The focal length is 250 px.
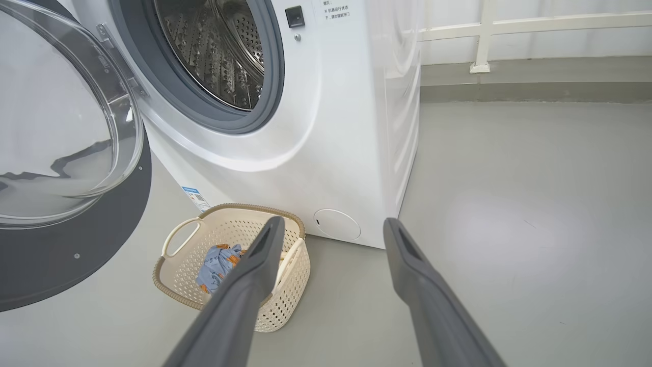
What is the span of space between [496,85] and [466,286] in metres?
0.78

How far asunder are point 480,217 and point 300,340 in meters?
0.46

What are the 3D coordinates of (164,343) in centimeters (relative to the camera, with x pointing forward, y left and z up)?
(50.3, 32.9, -32.8)

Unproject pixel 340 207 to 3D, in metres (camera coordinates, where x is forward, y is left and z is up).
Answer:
(0.491, -0.028, -0.048)

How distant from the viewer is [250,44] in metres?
0.54

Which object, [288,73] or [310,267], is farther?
[310,267]

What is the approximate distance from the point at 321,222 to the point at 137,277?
52.4 cm

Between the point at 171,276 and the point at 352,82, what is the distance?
1.623ft

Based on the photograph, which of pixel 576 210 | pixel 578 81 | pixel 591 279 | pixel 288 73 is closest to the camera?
pixel 288 73

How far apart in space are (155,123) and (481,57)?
3.585 ft

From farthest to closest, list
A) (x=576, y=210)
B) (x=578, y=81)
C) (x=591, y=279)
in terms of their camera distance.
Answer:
(x=578, y=81)
(x=576, y=210)
(x=591, y=279)

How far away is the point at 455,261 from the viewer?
1.641 feet

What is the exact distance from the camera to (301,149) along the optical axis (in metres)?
0.42

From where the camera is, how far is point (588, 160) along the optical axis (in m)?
0.62

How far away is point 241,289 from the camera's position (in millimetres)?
68

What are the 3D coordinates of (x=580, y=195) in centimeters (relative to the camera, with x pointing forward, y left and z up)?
(54.7, -57.4, -2.9)

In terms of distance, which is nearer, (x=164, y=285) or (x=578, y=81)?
(x=164, y=285)

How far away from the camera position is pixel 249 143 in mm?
492

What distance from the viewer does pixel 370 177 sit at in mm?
409

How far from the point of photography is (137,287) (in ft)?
2.07

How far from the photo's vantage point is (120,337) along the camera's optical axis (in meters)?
0.53

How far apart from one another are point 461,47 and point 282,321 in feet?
3.78

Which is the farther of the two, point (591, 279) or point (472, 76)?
point (472, 76)
